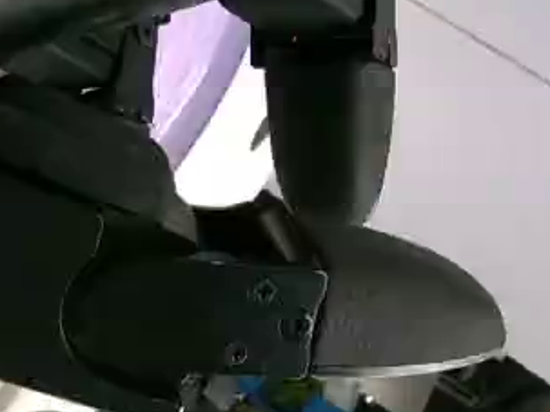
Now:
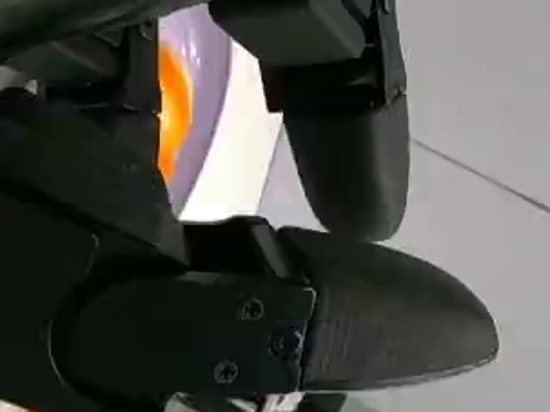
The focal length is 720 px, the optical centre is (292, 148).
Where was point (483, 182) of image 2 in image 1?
[527, 78]
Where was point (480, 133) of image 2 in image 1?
[529, 29]
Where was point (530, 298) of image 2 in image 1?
out of view
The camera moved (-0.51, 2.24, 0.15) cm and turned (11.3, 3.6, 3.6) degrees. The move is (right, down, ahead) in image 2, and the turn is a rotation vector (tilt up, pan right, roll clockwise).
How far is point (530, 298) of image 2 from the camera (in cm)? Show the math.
Same point in image 1: out of view, so can't triangulate
Estimated depth: about 69.2 cm
